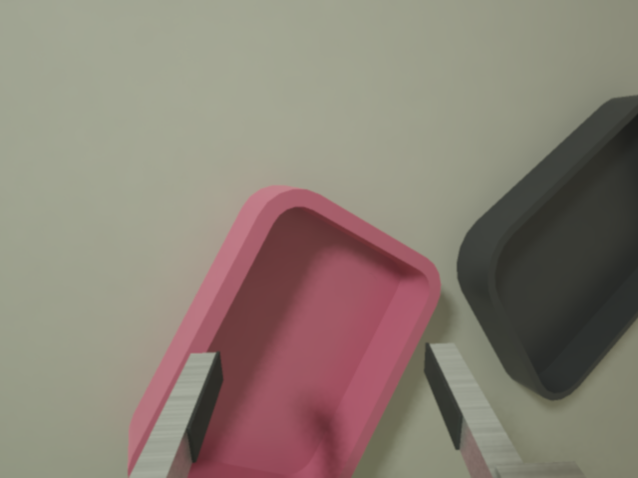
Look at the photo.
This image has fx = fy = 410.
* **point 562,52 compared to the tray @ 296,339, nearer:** The tray @ 296,339
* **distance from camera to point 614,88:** 29.3 cm
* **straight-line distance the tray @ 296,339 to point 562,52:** 25.3 cm
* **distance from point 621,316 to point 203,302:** 31.9 cm
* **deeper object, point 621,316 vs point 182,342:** Point 621,316
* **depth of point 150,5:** 17.0 cm
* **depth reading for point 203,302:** 18.2 cm
